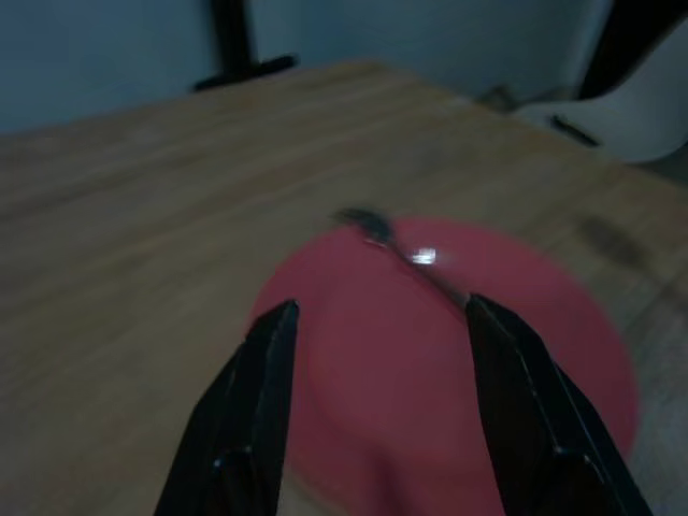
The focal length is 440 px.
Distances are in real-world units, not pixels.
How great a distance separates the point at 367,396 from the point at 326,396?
0.068 ft

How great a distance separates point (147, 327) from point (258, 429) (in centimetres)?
21.5

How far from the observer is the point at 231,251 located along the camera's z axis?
0.311 metres

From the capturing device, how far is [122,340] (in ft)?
0.818

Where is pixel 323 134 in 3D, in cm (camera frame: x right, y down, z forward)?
(-2.6, -12.6, 45.6)

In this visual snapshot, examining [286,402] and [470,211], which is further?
[470,211]

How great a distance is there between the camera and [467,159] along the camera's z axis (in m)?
0.425

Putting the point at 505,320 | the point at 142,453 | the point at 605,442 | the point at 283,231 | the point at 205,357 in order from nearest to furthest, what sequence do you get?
the point at 605,442 < the point at 505,320 < the point at 142,453 < the point at 205,357 < the point at 283,231

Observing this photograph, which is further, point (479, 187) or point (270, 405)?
point (479, 187)

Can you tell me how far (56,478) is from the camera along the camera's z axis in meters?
0.192

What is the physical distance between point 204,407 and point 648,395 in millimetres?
246

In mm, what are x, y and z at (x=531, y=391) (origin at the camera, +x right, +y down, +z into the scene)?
(31, 23, 73)

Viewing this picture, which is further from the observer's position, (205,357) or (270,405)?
(205,357)

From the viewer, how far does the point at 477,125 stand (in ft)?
1.594

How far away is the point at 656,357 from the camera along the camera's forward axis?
251mm

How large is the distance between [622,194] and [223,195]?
0.347 metres

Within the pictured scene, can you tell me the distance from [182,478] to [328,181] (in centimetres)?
34.1

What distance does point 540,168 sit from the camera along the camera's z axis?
1.364ft

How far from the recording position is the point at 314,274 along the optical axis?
28.0 centimetres

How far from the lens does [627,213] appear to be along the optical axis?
36.2 centimetres

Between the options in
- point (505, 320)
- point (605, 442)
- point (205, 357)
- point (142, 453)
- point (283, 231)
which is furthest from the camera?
point (283, 231)

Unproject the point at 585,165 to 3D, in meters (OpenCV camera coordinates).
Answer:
(0.229, -0.089, 0.424)

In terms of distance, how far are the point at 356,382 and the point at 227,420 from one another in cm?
16.7
